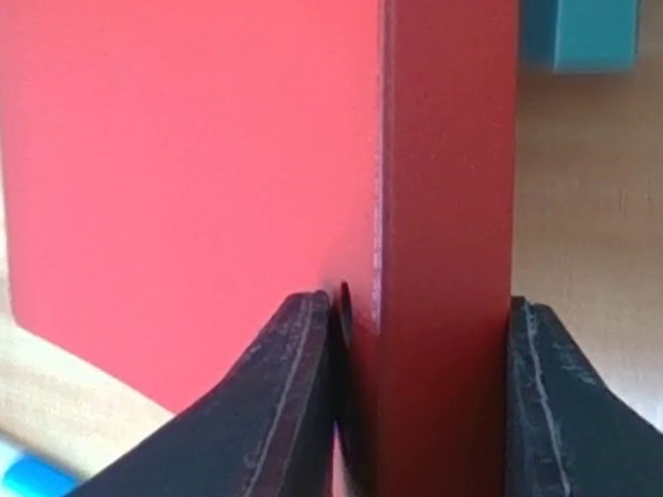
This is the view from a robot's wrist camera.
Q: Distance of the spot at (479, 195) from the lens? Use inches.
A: 4.7 inches
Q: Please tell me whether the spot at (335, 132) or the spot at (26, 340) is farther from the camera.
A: The spot at (26, 340)
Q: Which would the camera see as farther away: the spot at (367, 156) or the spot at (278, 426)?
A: The spot at (367, 156)
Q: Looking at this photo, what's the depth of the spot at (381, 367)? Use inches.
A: 4.7 inches
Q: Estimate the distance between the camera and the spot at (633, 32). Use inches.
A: 7.0 inches
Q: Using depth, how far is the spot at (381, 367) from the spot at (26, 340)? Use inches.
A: 9.5 inches
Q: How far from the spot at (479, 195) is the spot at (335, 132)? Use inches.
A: 0.8 inches
